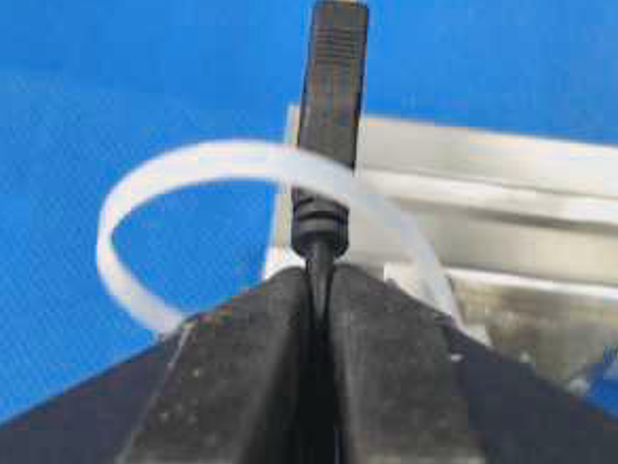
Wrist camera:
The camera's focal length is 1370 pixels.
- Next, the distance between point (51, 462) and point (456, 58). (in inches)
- 7.3 inches
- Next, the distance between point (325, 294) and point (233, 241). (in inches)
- 3.8 inches
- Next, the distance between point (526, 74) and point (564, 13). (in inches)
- 0.7 inches
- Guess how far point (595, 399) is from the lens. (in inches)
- 9.1 inches
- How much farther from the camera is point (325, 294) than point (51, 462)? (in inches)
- 2.0 inches
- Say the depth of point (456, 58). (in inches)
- 10.5 inches
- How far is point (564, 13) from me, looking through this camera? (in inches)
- 10.8 inches
